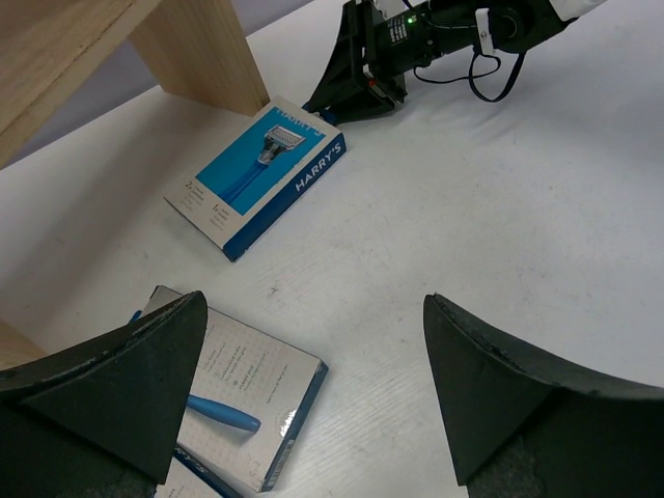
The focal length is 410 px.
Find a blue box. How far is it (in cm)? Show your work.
Pixel: (286, 147)
Endpoints: (199, 230), (314, 116)
Size in the image = √((314 − 199)² + (230 − 116)²) = 162 px
Real size ≈ 18.6 cm
Depth = focal length × real size / size in the image = 410 × 18.6 / 162 = 47.1 cm
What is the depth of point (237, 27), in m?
0.42
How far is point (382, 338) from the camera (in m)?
0.38
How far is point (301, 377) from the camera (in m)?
0.34
